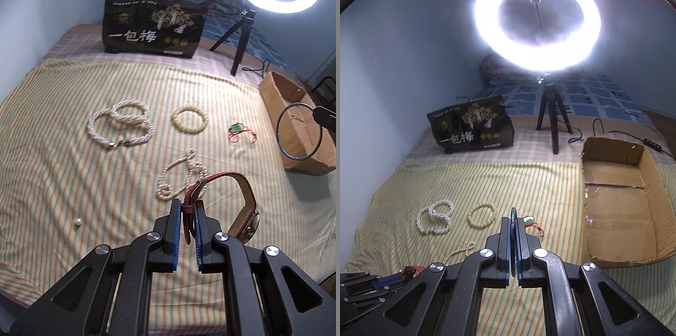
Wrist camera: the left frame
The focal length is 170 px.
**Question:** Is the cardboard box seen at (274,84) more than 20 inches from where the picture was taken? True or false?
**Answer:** False

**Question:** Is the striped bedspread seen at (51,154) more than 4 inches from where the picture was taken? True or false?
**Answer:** True

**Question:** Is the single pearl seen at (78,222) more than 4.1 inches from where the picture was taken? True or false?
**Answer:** True

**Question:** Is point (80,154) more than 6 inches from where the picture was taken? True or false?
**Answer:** True

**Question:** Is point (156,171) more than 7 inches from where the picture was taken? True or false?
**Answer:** True

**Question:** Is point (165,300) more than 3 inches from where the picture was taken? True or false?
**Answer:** True

